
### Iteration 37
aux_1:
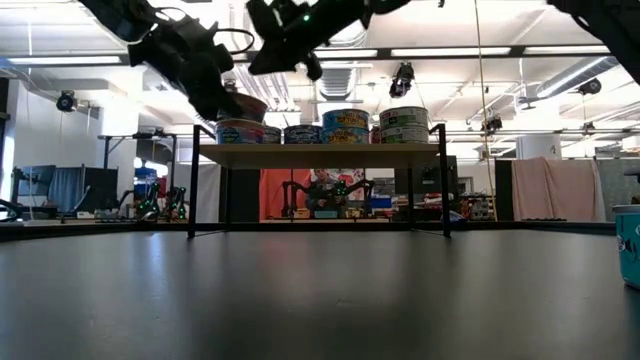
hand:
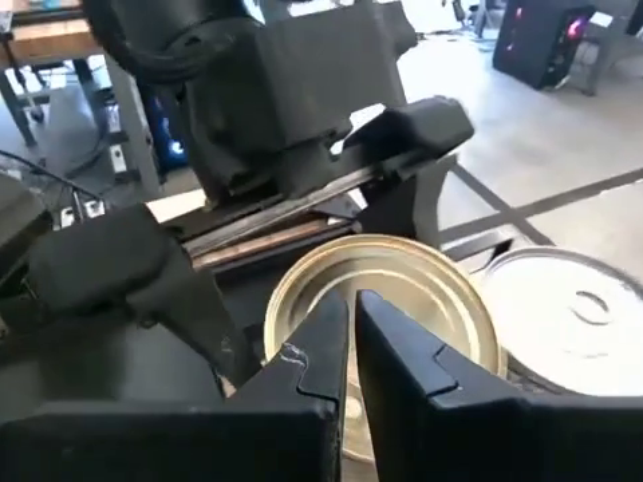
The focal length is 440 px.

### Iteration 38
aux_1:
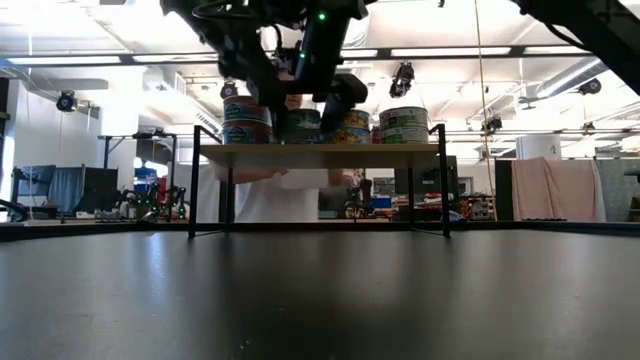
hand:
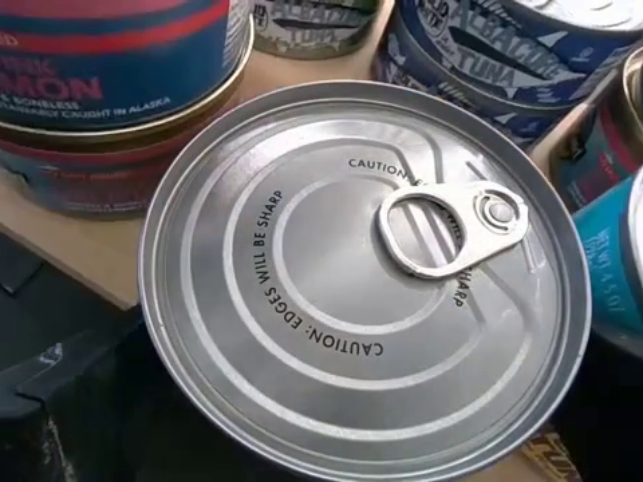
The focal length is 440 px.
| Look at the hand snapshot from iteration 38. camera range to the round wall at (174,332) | 7.6 cm |
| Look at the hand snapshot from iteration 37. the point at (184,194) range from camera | 61.3 cm |
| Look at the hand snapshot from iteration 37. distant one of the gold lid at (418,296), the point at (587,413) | the gold lid at (418,296) |
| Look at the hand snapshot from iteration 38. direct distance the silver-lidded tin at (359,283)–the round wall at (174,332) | 3.4 cm |
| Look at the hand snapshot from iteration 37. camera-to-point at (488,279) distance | 22.3 cm |
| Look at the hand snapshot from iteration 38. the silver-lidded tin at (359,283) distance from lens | 8.1 cm |
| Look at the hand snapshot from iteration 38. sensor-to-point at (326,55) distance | 18.8 cm |
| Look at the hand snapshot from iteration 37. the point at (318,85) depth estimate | 14.3 cm |
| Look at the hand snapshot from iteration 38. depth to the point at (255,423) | 7.0 cm |
